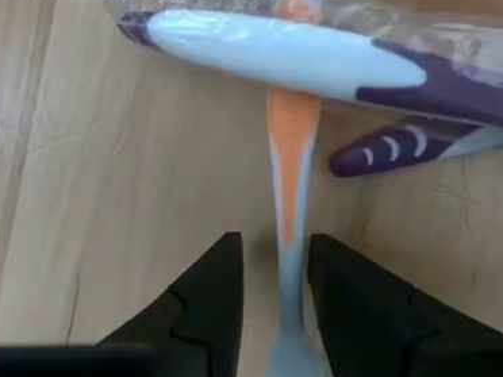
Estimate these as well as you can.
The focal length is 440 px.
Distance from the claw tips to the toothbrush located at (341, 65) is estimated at 5 centimeters.
